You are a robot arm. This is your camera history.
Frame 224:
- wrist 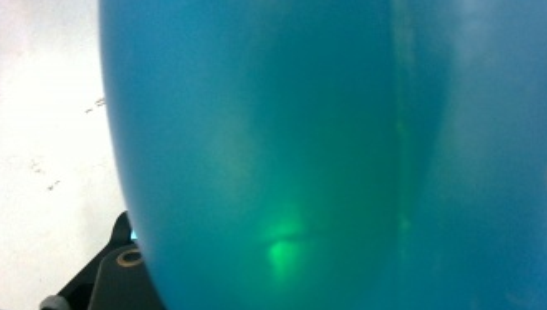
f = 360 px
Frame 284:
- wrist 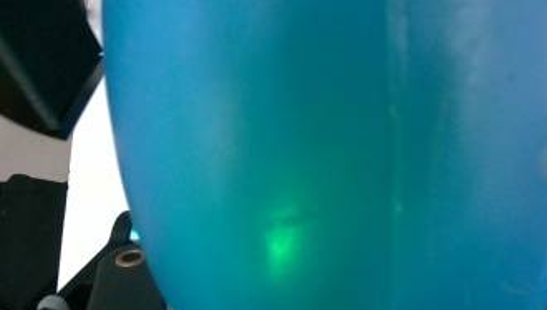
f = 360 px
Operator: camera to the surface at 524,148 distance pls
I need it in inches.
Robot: 1.9 in
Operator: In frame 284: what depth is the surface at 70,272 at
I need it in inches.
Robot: 9.0 in
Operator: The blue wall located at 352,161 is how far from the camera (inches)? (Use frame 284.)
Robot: 1.8 in
